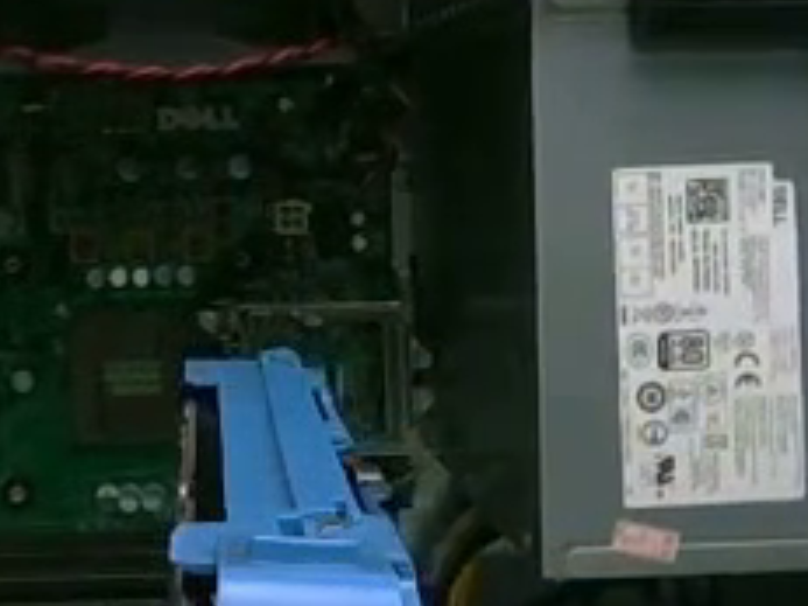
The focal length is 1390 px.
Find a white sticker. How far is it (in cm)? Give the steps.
Location: (704, 236)
Edges: (702, 165), (714, 501)
Apparent size = sqrt((714 - 702)**2 + (501 - 165)**2) = 336 px
Physical size ~ 7.7 cm
Distance = focal length * physical size / apparent size = 1390 * 7.7 / 336 = 31.9 cm
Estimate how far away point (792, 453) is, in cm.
31.5
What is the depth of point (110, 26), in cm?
31.0
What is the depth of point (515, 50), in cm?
32.7
